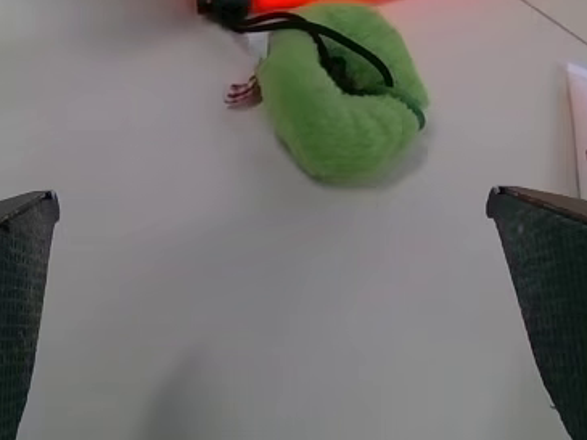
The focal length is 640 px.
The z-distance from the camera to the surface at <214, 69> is 221 mm.
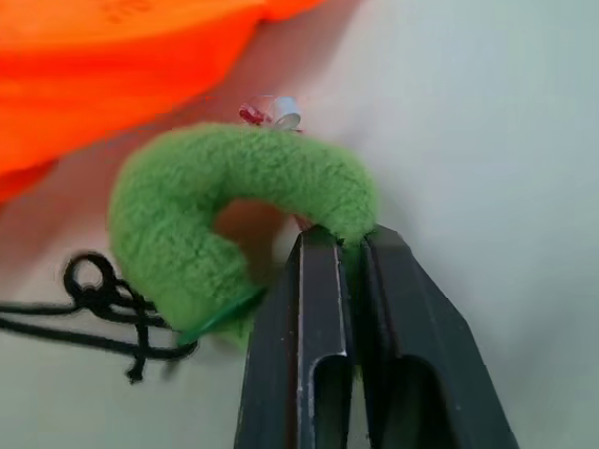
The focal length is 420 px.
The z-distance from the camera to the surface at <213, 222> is 93 mm.
